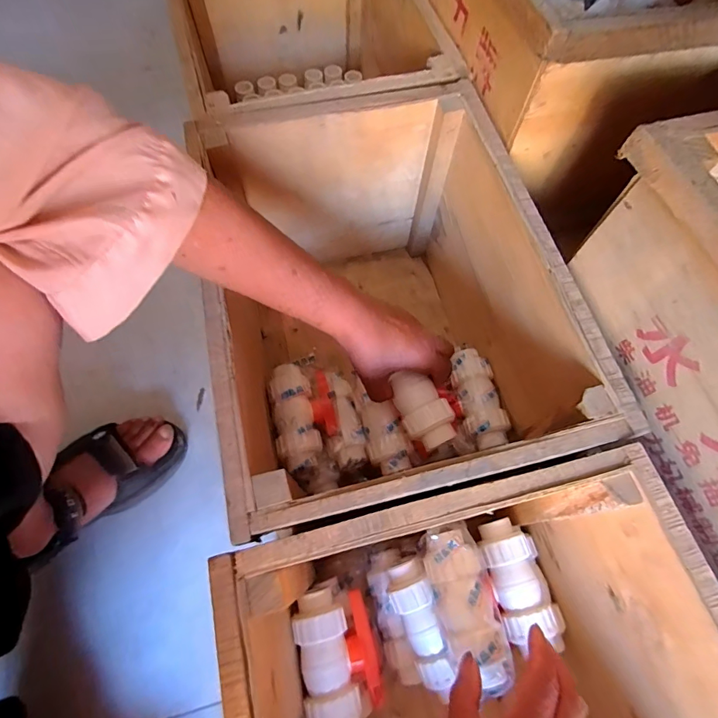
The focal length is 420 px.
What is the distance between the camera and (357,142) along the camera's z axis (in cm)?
49.3

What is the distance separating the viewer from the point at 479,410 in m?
0.483

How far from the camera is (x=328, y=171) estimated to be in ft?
1.736

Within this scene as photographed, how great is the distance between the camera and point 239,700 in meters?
0.240

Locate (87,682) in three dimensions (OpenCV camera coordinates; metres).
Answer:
(-0.291, 0.347, 0.453)

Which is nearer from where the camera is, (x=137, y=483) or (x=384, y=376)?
(x=384, y=376)

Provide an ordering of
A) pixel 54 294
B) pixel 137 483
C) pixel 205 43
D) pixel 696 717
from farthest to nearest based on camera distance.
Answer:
pixel 205 43, pixel 137 483, pixel 696 717, pixel 54 294

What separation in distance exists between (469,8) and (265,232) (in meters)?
0.396

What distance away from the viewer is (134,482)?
1.712 feet

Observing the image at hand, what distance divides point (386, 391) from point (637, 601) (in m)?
0.263

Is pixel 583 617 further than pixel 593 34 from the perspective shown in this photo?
Yes

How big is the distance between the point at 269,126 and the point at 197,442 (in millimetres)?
394

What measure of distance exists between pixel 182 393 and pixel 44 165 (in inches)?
16.82

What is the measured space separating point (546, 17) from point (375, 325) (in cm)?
27.9

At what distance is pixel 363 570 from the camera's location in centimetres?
47.3

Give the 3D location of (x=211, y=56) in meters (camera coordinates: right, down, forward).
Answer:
(-0.248, -0.511, 0.713)

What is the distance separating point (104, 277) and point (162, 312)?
1.342 ft

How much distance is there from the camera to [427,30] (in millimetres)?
554

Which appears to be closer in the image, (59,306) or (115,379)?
(59,306)

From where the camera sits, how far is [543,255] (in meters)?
0.381

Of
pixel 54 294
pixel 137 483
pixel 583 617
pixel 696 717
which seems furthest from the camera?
pixel 137 483

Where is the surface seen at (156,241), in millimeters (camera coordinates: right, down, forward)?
(-109, -64, 228)

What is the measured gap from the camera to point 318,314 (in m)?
0.340
